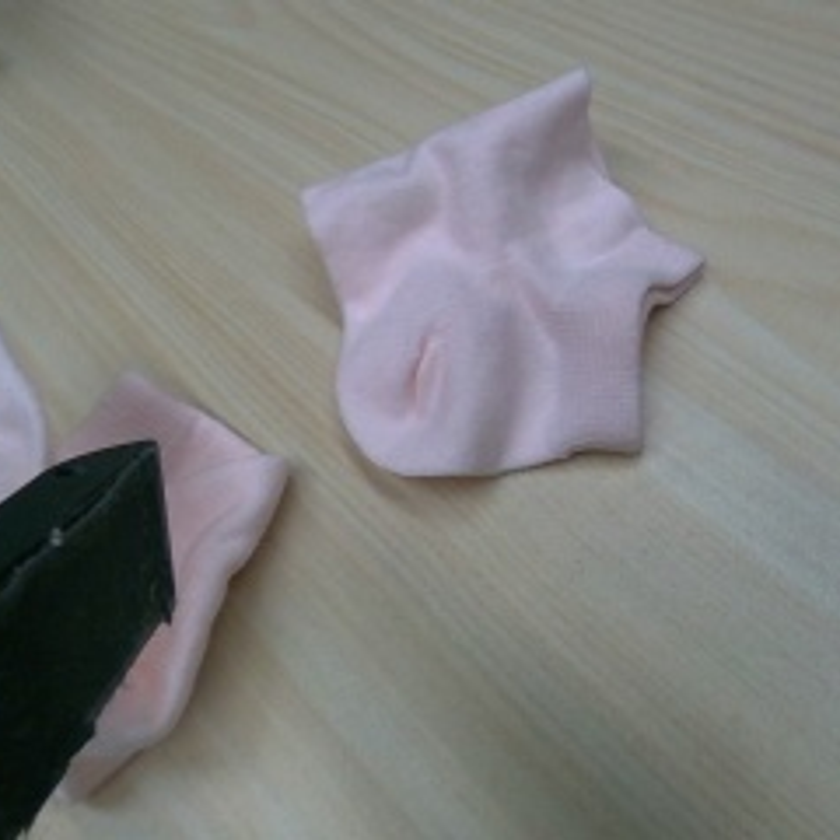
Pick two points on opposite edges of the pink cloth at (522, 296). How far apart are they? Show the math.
True size ≈ 8.5 cm
Edges: (337, 378), (661, 236)
Apparent size = sqrt((661 - 337)^2 + (378 - 236)^2) = 354 px
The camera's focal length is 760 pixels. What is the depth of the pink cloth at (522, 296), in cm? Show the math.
Distance from the camera = focal length * true size / apparent size = 760 * 8.5 / 354 = 18.2 cm
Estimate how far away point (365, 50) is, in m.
0.257
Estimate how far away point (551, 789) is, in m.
0.136
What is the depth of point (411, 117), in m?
0.236
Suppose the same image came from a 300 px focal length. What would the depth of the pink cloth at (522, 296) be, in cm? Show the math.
Distance from the camera = focal length * true size / apparent size = 300 * 8.5 / 354 = 7.2 cm
